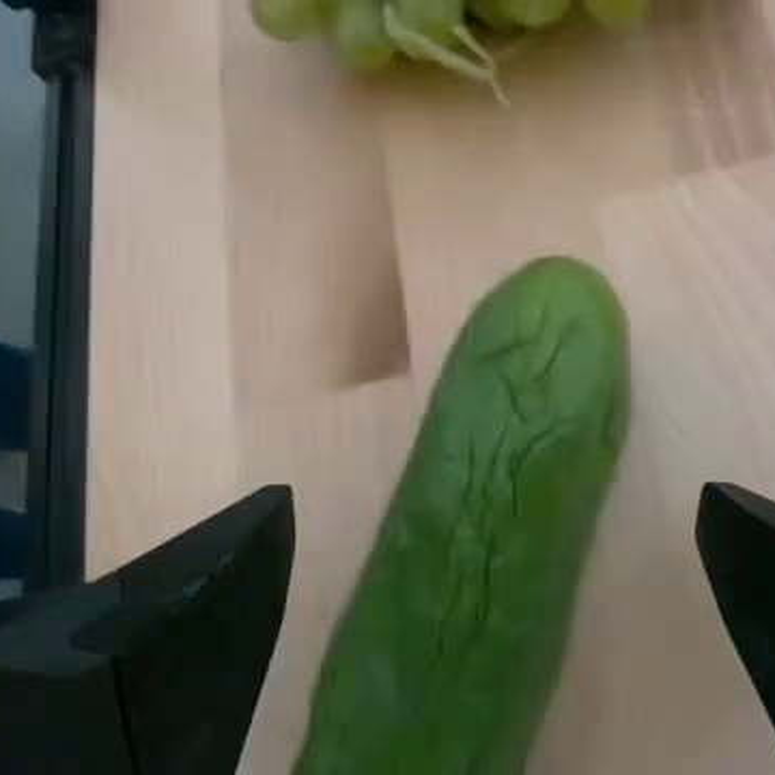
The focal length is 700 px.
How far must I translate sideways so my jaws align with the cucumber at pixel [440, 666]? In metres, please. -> left 0.008 metres
